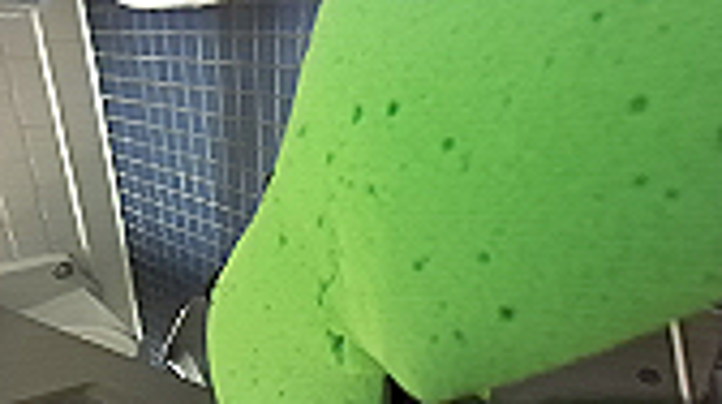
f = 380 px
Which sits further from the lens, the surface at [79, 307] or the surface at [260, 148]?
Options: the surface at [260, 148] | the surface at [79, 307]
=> the surface at [79, 307]
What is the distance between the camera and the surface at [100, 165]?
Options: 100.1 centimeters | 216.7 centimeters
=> 100.1 centimeters
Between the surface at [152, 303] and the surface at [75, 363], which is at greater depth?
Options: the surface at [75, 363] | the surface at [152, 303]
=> the surface at [152, 303]
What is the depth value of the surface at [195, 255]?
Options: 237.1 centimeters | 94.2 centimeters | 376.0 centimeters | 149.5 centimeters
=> 94.2 centimeters
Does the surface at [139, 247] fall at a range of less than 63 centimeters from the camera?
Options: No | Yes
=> No
